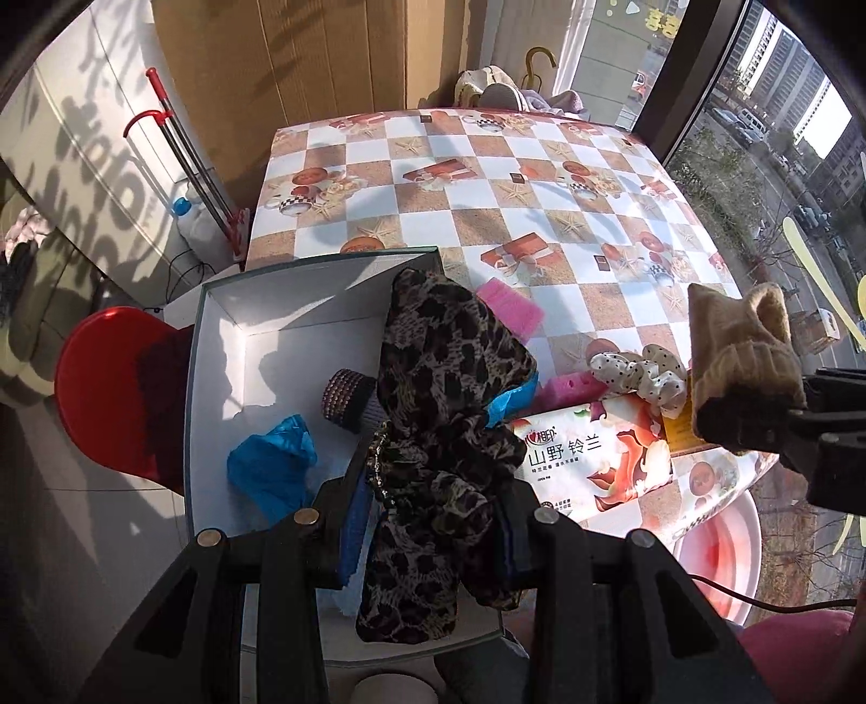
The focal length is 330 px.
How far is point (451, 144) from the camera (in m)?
0.44
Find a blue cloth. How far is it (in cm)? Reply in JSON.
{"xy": [269, 465], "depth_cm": 24.7}
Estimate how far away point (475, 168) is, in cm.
42.3
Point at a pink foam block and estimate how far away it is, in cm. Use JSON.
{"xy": [515, 311], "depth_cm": 31.9}
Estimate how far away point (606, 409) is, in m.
0.25
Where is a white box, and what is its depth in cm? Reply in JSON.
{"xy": [275, 331], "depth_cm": 32.3}
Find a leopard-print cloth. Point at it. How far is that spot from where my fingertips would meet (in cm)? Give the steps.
Where the fingertips would meet: at (424, 456), depth: about 13.1 cm
Leopard-print cloth: at (449, 358), depth: about 9.0 cm
Forward = object depth - fingertip depth = 9.0 - 13.1 = -4.1 cm
Right of the fingertips: about 0.7 cm
Down from the fingertips: about -3.8 cm
Distance = sqrt(forward^2 + right^2 + down^2) = sqrt((-4.1)^2 + 0.7^2 + (-3.8)^2) = 5.6 cm
